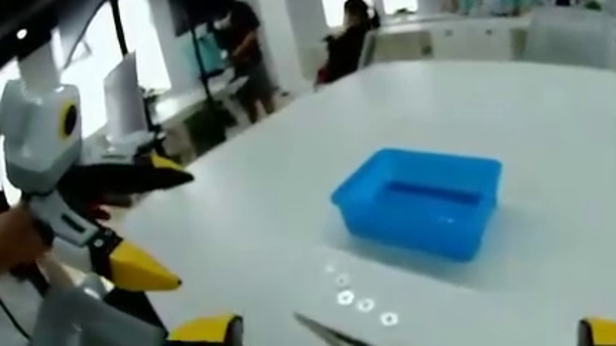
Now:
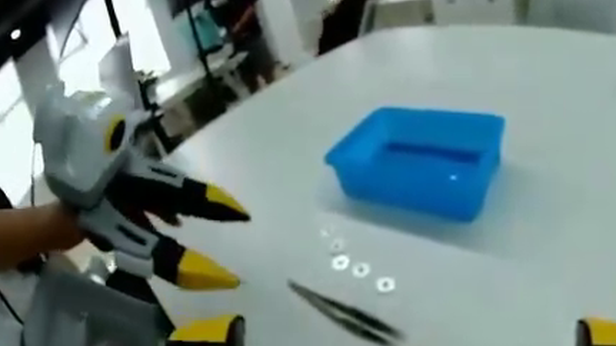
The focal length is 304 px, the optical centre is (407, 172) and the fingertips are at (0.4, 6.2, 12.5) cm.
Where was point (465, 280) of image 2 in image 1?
[464, 315]
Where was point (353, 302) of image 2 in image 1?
[358, 334]
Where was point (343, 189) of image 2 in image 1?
[348, 227]
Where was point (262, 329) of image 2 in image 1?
out of view
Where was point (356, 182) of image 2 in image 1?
[360, 221]
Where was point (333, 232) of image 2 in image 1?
[338, 268]
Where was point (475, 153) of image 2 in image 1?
[473, 195]
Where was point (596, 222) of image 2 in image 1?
[587, 257]
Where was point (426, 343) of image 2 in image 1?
out of view
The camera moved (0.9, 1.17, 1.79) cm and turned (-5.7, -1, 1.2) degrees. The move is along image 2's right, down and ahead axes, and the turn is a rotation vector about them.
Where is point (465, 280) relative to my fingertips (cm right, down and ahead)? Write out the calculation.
Same point in image 1: (464, 315)
Lens distortion: too large to triangulate
Estimated depth ≈ 23.3 cm
Right of the camera ≈ 4.7 cm
Down from the camera ≈ 8.8 cm
From the fingertips = (right, down, depth) - fingertips = (4.7, 8.8, 23.3) - (0.4, 6.2, 12.5) = (4.3, 2.6, 10.8) cm
Would closing now pinch that exact spot? no
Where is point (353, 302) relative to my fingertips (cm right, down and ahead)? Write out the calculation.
Same point in image 1: (358, 334)
Lens distortion: too large to triangulate
Estimated depth ≈ 23.3 cm
Right of the camera ≈ -4.4 cm
Down from the camera ≈ 10.7 cm
From the fingertips = (right, down, depth) - fingertips = (-4.4, 10.7, 23.3) - (0.4, 6.2, 12.5) = (-4.8, 4.5, 10.8) cm
Would closing now pinch that exact spot? no
